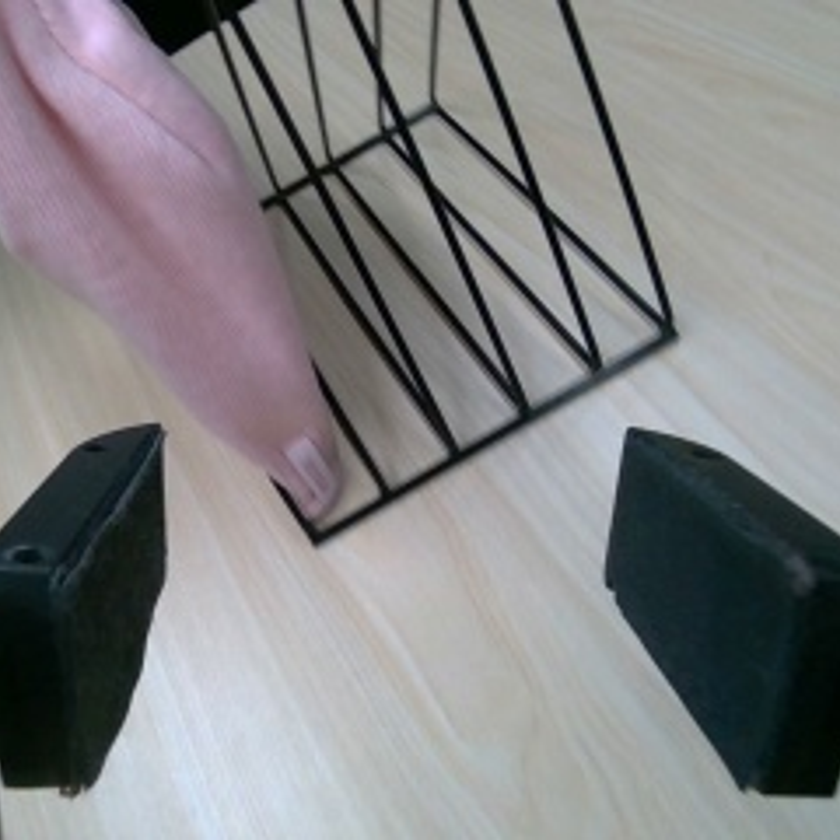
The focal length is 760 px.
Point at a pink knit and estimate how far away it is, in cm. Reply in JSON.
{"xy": [106, 166], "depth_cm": 19.7}
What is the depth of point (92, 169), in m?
0.196
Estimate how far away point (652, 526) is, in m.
0.091
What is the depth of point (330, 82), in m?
0.440
